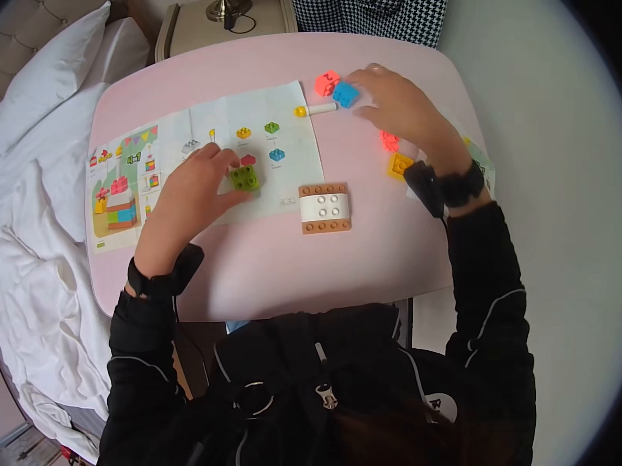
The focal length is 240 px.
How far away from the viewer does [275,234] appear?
0.319 meters

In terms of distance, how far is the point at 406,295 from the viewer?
0.336 m

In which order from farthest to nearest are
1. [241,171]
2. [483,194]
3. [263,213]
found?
[263,213]
[241,171]
[483,194]

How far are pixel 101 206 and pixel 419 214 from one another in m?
0.532

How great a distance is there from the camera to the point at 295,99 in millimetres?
314

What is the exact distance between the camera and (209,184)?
8.69 inches

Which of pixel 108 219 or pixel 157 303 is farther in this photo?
pixel 108 219

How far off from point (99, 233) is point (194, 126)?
0.828 feet

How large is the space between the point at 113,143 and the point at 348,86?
40.4cm

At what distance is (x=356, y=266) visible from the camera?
0.328 meters

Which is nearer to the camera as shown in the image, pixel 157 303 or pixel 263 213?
pixel 157 303

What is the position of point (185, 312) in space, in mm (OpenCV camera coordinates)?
(-187, 121, 311)

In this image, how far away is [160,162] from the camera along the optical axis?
0.300 meters

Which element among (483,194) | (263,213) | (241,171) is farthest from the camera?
(263,213)

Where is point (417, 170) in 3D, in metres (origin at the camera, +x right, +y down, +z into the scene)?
(0.127, -0.074, 0.257)

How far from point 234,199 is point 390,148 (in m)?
0.230

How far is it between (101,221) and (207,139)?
0.791ft

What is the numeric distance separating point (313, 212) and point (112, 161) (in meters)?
0.355

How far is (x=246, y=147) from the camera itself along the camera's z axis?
1.026 ft

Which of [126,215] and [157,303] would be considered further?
[126,215]

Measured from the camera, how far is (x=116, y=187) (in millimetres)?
295

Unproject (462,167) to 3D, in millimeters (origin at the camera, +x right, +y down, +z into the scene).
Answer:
(151, -65, 195)

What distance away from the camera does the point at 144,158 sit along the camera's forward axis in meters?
0.299
